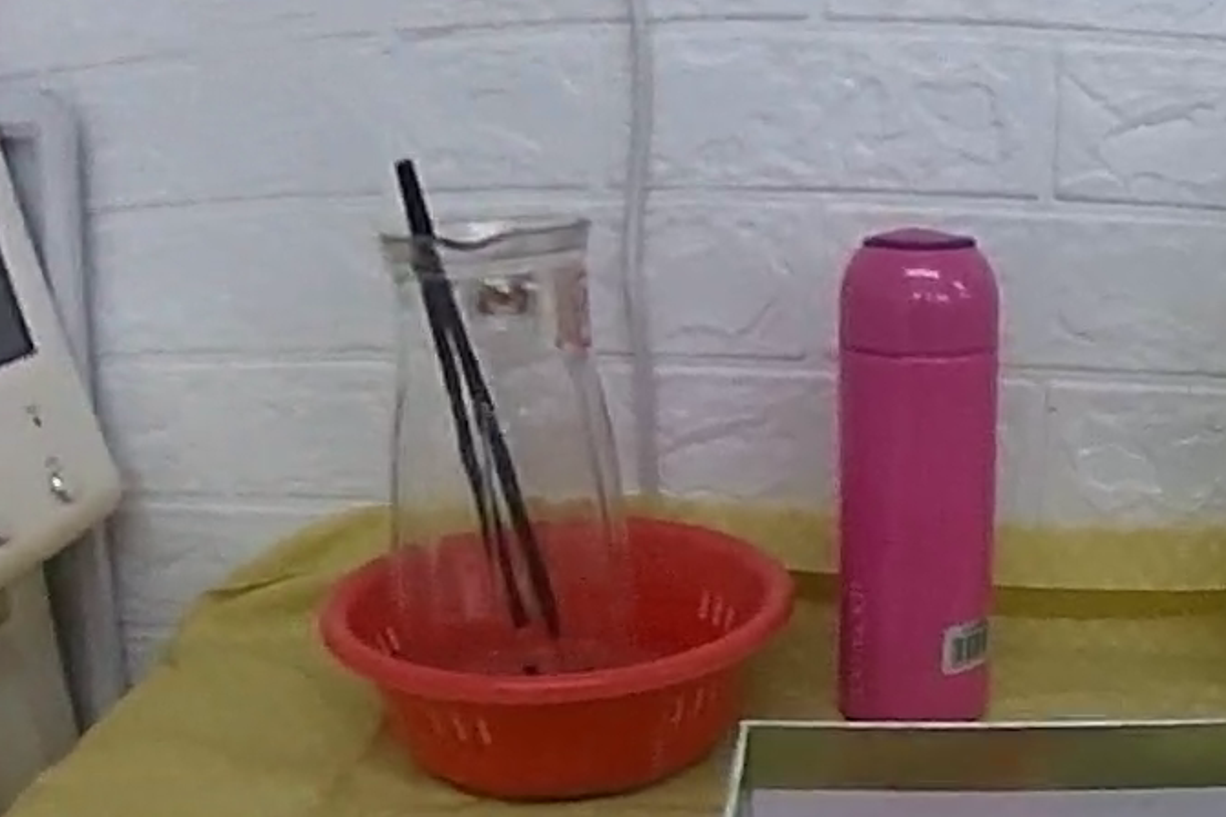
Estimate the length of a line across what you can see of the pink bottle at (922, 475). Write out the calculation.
True size ≈ 6.3 cm
Opposite edges: (837, 475), (996, 475)
Size in the image = 996 - 837 = 159 px
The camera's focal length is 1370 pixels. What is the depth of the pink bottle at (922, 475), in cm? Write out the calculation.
Distance from the camera = focal length · true size / size in the image = 1370 · 6.3 / 159 = 54.3 cm
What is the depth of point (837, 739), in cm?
41.3
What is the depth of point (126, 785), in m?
0.50
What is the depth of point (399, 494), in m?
0.49
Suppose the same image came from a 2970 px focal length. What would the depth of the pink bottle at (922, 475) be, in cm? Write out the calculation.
Distance from the camera = focal length · true size / size in the image = 2970 · 6.3 / 159 = 117.7 cm
